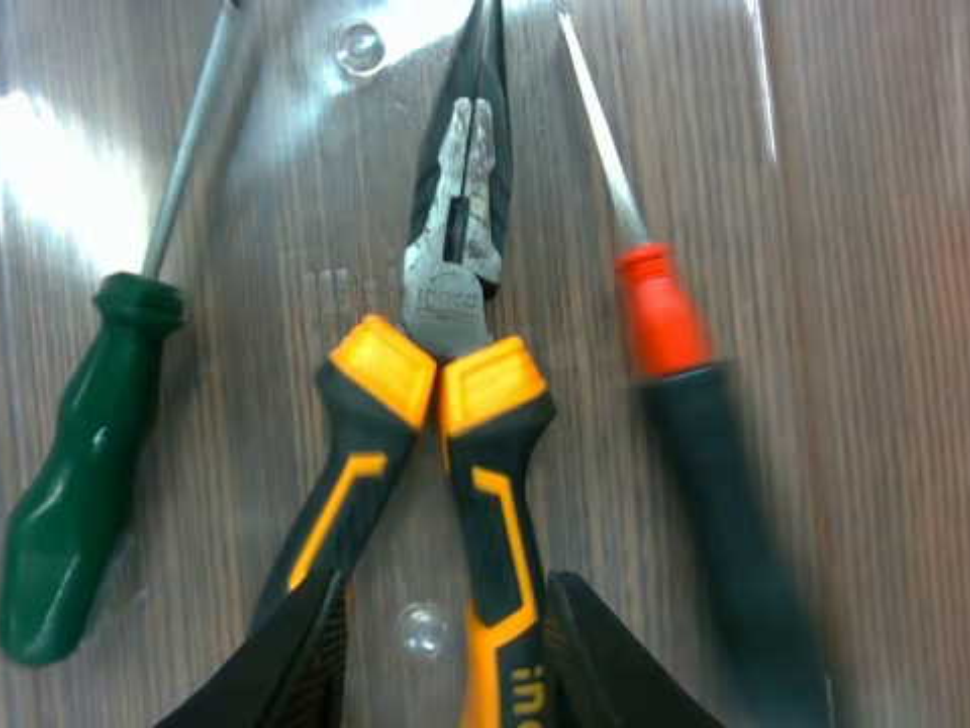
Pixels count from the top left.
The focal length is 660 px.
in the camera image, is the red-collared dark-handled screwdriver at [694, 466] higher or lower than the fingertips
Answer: Higher.
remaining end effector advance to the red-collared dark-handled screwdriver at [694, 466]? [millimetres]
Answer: 36
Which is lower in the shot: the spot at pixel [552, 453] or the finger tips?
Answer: The finger tips.
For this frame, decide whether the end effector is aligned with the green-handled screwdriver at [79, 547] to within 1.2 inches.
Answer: Nope.
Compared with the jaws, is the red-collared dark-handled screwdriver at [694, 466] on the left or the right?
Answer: right
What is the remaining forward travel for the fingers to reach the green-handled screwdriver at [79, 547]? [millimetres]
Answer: 24
